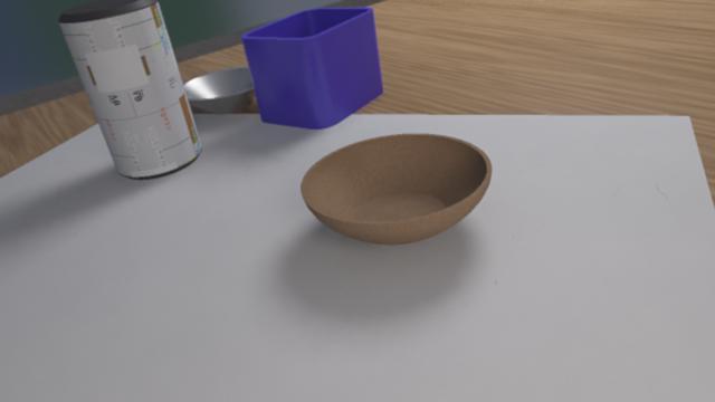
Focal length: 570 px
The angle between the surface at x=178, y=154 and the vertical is 0°.
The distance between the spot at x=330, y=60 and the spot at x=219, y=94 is 161 millimeters.
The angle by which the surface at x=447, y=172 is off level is 45°.
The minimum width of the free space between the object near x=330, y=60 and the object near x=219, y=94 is 5 millimeters.
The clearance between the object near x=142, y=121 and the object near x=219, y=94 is 37 millimeters.
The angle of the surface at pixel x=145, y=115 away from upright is 0°.
